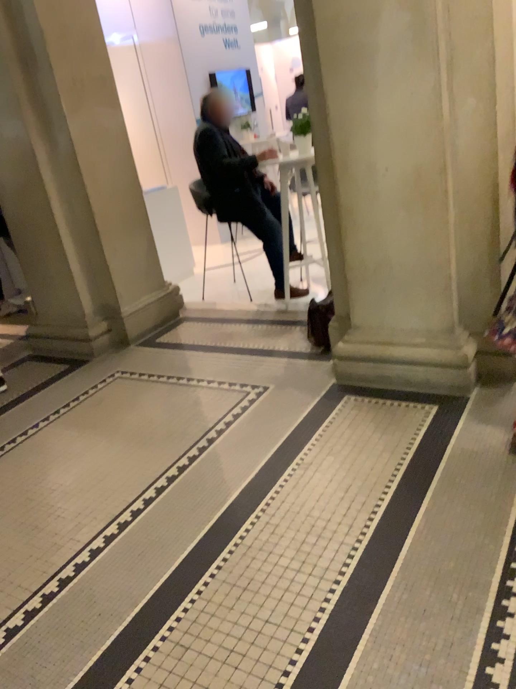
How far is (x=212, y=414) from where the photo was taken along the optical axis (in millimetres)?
3092

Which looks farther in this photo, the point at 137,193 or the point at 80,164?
the point at 137,193

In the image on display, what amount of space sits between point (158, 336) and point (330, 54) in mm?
2439

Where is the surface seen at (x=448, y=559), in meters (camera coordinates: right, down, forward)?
(0.62, 0.71, 1.89)

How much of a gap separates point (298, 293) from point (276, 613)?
9.67ft

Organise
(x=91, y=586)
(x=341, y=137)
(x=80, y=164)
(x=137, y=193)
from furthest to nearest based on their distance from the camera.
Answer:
(x=137, y=193)
(x=80, y=164)
(x=341, y=137)
(x=91, y=586)

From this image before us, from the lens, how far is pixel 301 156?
13.2ft

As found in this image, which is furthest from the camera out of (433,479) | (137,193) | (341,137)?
(137,193)

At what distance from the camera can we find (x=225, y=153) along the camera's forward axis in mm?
4320

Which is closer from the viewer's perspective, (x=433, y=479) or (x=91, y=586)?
(x=91, y=586)

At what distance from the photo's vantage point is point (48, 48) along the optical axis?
3652 mm

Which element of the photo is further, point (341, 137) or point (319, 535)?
point (341, 137)

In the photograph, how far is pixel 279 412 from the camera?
300 cm

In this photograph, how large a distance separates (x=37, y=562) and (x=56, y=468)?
2.24ft

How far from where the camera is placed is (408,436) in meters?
2.59

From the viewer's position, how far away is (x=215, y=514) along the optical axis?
91.4 inches

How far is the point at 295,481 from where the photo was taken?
7.95 feet

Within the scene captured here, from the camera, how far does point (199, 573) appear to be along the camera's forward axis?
6.67 feet

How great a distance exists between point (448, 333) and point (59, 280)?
279cm

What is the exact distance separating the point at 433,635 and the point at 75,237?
3.44 m

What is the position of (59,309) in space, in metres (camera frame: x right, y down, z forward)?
(-1.50, -0.25, 4.30)

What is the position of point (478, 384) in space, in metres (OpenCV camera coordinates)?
(1.09, 0.21, 2.85)

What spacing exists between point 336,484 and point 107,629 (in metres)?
1.01
